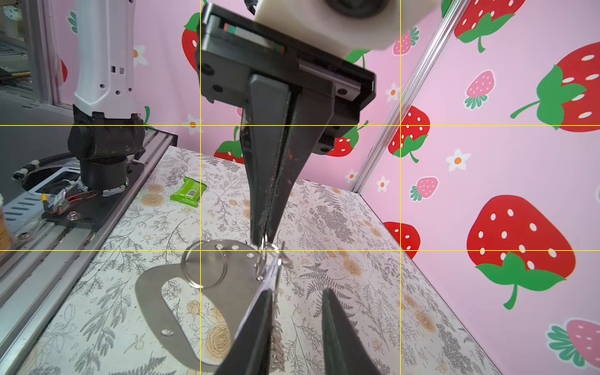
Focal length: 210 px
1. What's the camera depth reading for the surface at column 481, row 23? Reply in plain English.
The camera's distance to the surface at column 481, row 23 comes out to 61.2 centimeters.
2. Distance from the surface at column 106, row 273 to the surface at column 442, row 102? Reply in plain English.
From the surface at column 442, row 102 to the surface at column 106, row 273 it is 90.5 centimeters.
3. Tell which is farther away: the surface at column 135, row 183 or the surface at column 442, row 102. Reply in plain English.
From the camera's viewpoint, the farther of the surface at column 135, row 183 and the surface at column 442, row 102 is the surface at column 442, row 102.
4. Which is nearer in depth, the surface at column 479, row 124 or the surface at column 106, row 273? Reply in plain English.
Between the surface at column 479, row 124 and the surface at column 106, row 273, the one closer to the camera is the surface at column 106, row 273.
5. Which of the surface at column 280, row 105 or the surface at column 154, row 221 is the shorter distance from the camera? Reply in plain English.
Out of the surface at column 280, row 105 and the surface at column 154, row 221, closest to the camera is the surface at column 280, row 105.
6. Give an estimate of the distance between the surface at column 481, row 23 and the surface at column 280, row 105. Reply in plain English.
Measured in 3D, the distance from the surface at column 481, row 23 to the surface at column 280, row 105 is 84.7 centimeters.
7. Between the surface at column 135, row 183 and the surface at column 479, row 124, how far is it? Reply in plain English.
The actual distance between the surface at column 479, row 124 and the surface at column 135, row 183 is close to 85.9 centimeters.
